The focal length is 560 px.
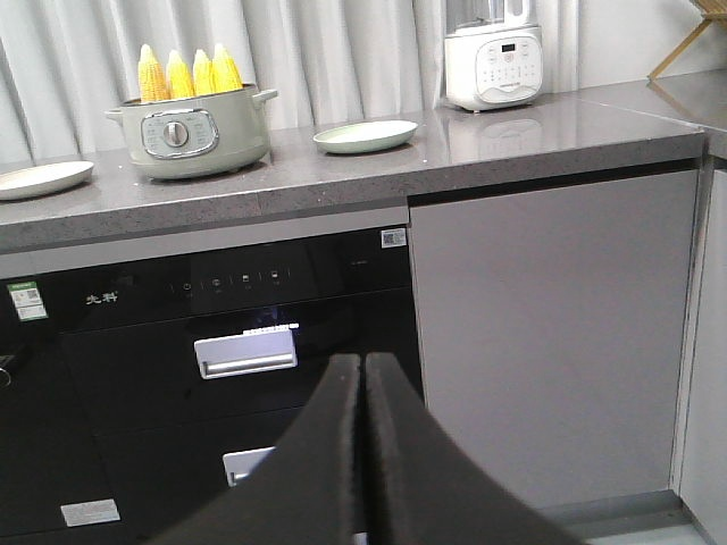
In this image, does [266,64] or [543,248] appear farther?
[266,64]

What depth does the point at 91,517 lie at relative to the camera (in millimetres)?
1079

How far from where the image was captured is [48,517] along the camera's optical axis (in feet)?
3.516

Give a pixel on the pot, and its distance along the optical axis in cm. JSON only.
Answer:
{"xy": [194, 139], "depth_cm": 91.5}

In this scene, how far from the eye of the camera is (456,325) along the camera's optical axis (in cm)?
96.7

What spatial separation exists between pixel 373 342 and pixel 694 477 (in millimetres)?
649

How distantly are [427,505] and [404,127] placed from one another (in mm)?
1059

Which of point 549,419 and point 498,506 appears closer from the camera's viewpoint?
point 498,506

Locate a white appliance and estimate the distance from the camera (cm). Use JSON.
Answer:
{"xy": [494, 67], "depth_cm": 122.2}

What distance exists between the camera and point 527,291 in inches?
37.34

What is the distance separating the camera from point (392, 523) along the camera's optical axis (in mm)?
63

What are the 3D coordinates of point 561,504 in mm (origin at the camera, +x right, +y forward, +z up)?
(401, 1142, -500)

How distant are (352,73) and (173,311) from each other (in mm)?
779

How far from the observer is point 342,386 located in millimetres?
99

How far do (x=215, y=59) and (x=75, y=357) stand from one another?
0.584 m

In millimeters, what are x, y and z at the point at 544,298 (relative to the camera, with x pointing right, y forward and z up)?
(308, 955, -71)

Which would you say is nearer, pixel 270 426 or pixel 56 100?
pixel 270 426

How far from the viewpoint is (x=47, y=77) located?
1390mm

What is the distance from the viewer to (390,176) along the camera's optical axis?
0.853 meters
